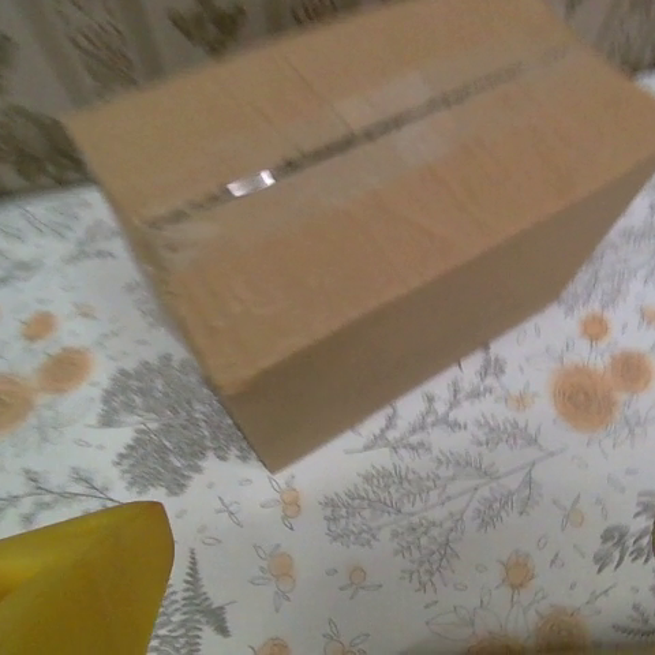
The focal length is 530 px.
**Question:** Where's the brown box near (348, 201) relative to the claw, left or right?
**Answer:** Left

